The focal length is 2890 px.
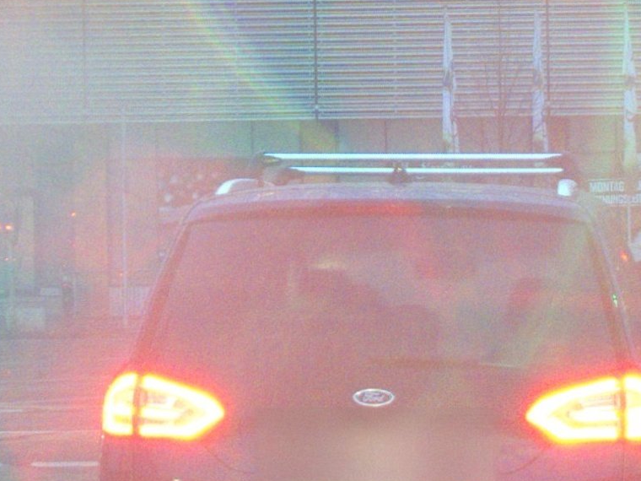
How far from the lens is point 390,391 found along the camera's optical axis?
26.2ft

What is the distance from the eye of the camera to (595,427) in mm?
8006

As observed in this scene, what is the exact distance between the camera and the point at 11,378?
8060 mm

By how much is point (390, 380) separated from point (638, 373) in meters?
0.69

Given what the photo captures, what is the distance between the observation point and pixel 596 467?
801cm

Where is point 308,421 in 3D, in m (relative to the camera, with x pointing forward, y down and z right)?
(8.03, 0.50, -0.03)

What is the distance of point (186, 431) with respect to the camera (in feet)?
26.6

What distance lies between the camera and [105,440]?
812cm

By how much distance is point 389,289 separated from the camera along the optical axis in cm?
803

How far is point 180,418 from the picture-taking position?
8.01 meters

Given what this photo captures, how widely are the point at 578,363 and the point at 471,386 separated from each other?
0.30 metres

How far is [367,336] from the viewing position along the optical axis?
26.5ft

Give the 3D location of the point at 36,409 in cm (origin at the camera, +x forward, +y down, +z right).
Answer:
(800, 46, -78)

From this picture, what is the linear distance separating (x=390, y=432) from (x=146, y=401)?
70 centimetres

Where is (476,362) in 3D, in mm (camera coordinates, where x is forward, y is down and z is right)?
(8018, 336, 431)

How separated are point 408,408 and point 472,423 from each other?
0.18 meters

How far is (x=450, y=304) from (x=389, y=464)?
0.47 metres

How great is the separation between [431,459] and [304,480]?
1.17 ft
